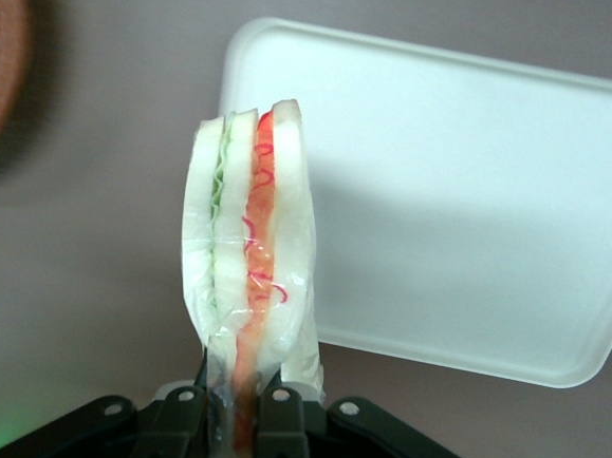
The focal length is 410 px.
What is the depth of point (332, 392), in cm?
41.7
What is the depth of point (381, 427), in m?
0.10
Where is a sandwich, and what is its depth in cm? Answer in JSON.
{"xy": [251, 260], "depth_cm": 14.1}
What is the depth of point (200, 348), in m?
0.42
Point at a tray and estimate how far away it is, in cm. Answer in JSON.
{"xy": [443, 195], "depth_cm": 34.4}
